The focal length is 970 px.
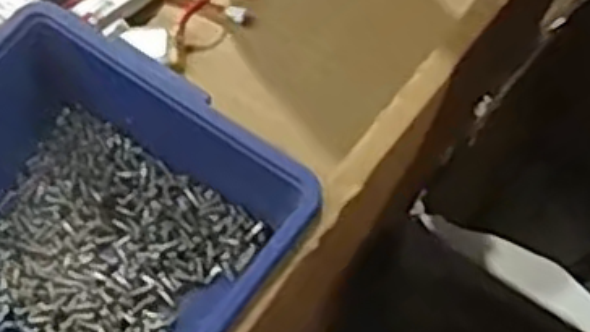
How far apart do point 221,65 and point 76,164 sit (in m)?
0.082

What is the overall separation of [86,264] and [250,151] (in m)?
0.088

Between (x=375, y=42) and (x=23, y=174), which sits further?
(x=375, y=42)

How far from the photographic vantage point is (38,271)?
38.2 cm

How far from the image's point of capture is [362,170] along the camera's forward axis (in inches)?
13.64

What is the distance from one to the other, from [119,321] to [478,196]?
2.307ft

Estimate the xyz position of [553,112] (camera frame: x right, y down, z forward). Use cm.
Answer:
(27.3, -5.6, 102.8)

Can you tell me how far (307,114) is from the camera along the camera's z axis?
42.0 cm

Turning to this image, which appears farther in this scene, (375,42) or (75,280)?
(375,42)

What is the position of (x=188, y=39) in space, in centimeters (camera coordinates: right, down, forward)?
(-4.8, -5.6, 43.6)

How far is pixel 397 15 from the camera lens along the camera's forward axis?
1.435ft

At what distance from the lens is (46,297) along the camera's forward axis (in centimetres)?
37.7

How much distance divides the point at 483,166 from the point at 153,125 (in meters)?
0.694

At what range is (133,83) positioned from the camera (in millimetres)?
363

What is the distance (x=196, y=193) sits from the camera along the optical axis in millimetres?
378

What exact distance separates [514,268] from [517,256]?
11mm

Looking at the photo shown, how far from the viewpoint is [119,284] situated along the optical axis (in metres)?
0.375

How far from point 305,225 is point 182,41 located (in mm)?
135

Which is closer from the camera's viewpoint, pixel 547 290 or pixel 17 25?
pixel 17 25

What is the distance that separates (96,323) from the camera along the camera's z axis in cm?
36.7

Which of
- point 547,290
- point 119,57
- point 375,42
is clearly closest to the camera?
point 119,57

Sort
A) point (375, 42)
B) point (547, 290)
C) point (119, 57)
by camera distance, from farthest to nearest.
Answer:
point (547, 290) → point (375, 42) → point (119, 57)

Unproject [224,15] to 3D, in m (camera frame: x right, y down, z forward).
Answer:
(-0.032, -0.067, 0.439)
